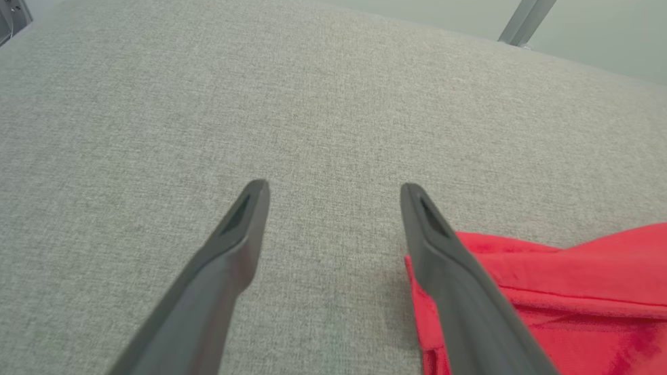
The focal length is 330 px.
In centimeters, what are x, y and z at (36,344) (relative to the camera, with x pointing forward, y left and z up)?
(12.1, 11.3, -6.1)

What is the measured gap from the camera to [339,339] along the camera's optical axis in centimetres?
14.3

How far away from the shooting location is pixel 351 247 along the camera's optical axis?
16.6 centimetres

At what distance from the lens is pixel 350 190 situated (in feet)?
0.608

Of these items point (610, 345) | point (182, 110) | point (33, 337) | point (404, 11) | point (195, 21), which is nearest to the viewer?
point (33, 337)

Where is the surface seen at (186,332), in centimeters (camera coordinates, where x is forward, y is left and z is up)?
(6.3, 2.8, -2.8)

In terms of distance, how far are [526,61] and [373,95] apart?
0.190 meters

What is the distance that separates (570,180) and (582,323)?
0.342 feet

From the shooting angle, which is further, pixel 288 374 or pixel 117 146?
pixel 117 146

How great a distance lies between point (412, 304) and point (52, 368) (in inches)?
5.79

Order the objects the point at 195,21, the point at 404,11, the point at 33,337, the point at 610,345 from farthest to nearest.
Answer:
the point at 404,11, the point at 195,21, the point at 610,345, the point at 33,337

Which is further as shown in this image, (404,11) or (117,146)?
(404,11)

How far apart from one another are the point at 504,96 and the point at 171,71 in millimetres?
255

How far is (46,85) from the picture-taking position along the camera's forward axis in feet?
0.637

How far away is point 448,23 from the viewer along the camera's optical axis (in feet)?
1.960

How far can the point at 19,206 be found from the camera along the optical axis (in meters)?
0.148

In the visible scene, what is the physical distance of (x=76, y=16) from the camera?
241 millimetres

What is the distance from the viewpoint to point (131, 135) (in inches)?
7.13

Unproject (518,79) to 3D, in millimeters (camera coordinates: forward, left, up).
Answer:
(295, -165, 97)

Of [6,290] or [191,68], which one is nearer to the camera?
[6,290]

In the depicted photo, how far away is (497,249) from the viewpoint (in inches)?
7.00

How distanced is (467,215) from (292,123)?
0.117m

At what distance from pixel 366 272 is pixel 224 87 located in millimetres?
149
